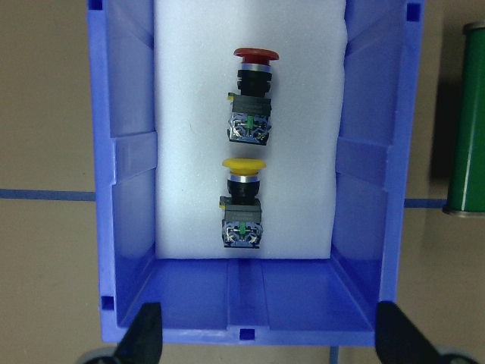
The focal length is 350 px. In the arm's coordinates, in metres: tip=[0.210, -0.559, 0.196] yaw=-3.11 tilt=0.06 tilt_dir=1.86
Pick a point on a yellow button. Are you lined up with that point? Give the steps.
Yellow button: at (242, 205)
Going straight down, the gripper lands at: (256, 220)
Error right in the image ≈ -0.012 m
Error up in the image ≈ 0.013 m
Image right, in the arm's axes = (cos(yaw), sin(yaw)) = (cos(-3.11), sin(-3.11)) = (-1.000, -0.032)
Image up, in the arm's axes = (-sin(yaw), cos(yaw)) = (0.032, -1.000)
Move = error right * image right + error up * image up = -0.012 * (-1.000, -0.032) + 0.013 * (0.032, -1.000) = (0.012, -0.013) m
New position = tip + move = (0.210, -0.559) + (0.012, -0.013) = (0.222, -0.572) m
Length of the move = sqrt(0.012^2 + (-0.013)^2) = 0.018 m
Lined up (within 0.02 m)? 0.018 < 0.02, so yes
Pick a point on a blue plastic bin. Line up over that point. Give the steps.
Blue plastic bin: at (125, 152)
Going straight down, the gripper lands at: (256, 220)
Error right in the image ≈ -0.095 m
Error up in the image ≈ 0.065 m
Image right, in the arm's axes = (cos(yaw), sin(yaw)) = (cos(-3.11), sin(-3.11)) = (-1.000, -0.032)
Image up, in the arm's axes = (-sin(yaw), cos(yaw)) = (0.032, -1.000)
Move = error right * image right + error up * image up = -0.095 * (-1.000, -0.032) + 0.065 * (0.032, -1.000) = (0.097, -0.062) m
New position = tip + move = (0.210, -0.559) + (0.097, -0.062) = (0.307, -0.621) m
Length of the move = sqrt(0.097^2 + (-0.062)^2) = 0.115 m
Lined up already (within 0.02 m)? 0.115 >= 0.02, so no
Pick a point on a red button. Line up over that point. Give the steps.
Red button: at (250, 95)
Going straight down, the gripper lands at: (256, 220)
Error right in the image ≈ -0.004 m
Error up in the image ≈ 0.107 m
Image right, in the arm's axes = (cos(yaw), sin(yaw)) = (cos(-3.11), sin(-3.11)) = (-1.000, -0.032)
Image up, in the arm's axes = (-sin(yaw), cos(yaw)) = (0.032, -1.000)
Move = error right * image right + error up * image up = -0.004 * (-1.000, -0.032) + 0.107 * (0.032, -1.000) = (0.007, -0.107) m
New position = tip + move = (0.210, -0.559) + (0.007, -0.107) = (0.217, -0.666) m
Length of the move = sqrt(0.007^2 + (-0.107)^2) = 0.107 m
Lined up already (within 0.02 m)? 0.107 >= 0.02, so no
